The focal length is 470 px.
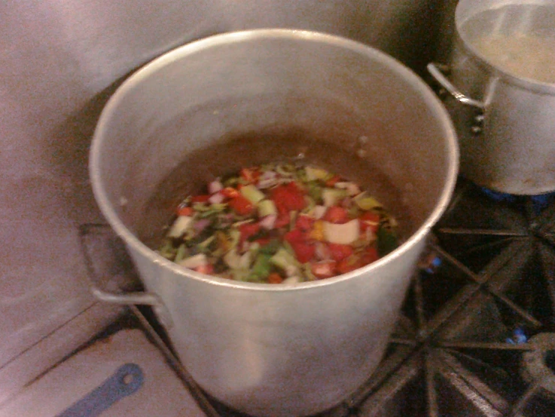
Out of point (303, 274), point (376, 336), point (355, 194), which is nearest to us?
point (376, 336)

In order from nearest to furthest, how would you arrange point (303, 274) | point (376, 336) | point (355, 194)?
1. point (376, 336)
2. point (303, 274)
3. point (355, 194)

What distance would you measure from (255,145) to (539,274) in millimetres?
514

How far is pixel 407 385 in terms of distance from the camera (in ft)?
2.24

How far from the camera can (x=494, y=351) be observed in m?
0.69

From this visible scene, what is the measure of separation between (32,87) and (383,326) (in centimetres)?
48

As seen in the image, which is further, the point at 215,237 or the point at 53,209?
the point at 215,237

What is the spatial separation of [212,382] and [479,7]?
2.35 ft

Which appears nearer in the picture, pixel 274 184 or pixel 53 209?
pixel 53 209

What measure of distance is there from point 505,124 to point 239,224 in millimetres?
437

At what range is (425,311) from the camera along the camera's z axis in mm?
776

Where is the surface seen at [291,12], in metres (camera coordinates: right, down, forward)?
(0.02, -0.29, 0.70)

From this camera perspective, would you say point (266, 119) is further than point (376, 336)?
Yes

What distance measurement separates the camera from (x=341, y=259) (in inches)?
28.2

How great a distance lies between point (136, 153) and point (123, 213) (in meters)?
0.10

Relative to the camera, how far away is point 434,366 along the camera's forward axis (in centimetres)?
67

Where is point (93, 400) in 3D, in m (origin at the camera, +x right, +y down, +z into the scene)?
(-0.28, 0.29, 0.71)

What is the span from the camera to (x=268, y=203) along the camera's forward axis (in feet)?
2.61

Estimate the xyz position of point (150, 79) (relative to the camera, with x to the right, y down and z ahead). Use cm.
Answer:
(-16, -16, 60)

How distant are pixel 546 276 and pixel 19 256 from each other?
0.77m

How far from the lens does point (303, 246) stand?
726 mm

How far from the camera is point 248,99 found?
2.38ft

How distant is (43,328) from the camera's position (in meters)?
0.72
